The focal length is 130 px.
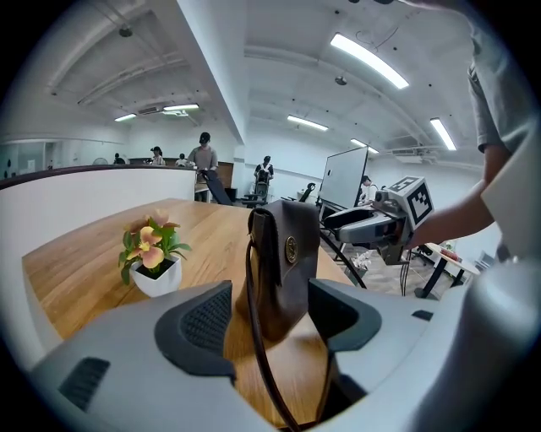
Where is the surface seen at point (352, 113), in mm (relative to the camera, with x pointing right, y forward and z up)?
(2378, 2712, 2990)

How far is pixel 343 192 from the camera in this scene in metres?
1.775

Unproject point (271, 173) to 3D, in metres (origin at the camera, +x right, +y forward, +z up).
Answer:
(0.034, 3.947, 1.375)

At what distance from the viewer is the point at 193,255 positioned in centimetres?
31.7

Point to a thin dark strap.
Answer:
[258, 343]

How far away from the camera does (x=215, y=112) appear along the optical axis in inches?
140.23

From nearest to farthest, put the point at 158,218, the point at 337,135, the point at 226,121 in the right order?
the point at 158,218 < the point at 226,121 < the point at 337,135

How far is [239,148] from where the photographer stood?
14.523ft

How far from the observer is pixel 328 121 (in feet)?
11.445

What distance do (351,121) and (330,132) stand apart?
3.412 feet

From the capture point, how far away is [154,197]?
28.47 inches

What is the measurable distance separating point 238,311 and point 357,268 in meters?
1.515

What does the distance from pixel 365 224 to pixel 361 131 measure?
17.482 feet

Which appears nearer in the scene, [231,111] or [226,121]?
[231,111]

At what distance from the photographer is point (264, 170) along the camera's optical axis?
371.6 cm

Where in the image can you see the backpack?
(282, 261)

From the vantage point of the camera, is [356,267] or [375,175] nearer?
[356,267]

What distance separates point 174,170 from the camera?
35.53 inches

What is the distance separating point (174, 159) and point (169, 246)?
608.3cm
